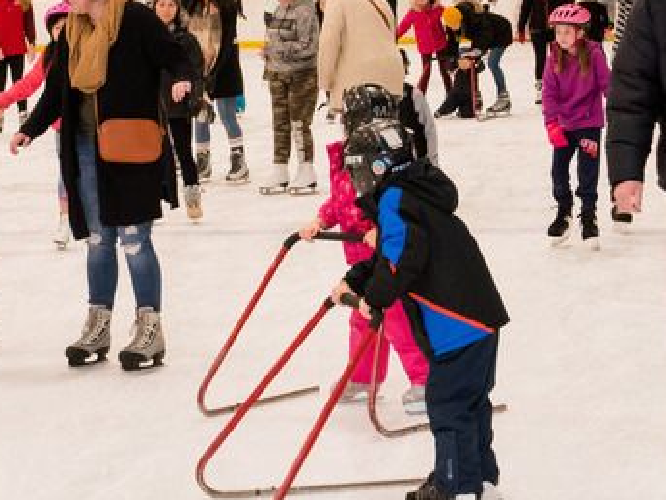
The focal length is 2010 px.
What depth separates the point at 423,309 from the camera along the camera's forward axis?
4.50m

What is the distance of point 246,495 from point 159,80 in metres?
1.79

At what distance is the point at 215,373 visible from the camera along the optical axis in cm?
606

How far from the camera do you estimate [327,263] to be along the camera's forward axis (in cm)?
884

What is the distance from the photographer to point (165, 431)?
5.69m

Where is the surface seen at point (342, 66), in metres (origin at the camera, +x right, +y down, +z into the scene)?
(0.04, -0.86, 9.46)

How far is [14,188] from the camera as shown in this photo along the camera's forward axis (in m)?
12.1

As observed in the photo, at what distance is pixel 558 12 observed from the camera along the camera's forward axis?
9.20 meters

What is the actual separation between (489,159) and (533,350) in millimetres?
6528

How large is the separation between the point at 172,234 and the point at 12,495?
490 cm

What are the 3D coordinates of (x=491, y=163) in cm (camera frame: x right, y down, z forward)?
(101, -56, 1310)

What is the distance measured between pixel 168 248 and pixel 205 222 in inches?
35.8

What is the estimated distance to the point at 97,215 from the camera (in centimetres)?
643

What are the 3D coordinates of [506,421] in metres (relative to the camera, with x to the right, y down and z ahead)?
(0.49, 0.48, 5.79)

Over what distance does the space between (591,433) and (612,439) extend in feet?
0.28

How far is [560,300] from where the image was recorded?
7898 mm

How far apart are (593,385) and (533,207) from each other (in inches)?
179

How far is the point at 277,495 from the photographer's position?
4.48 metres
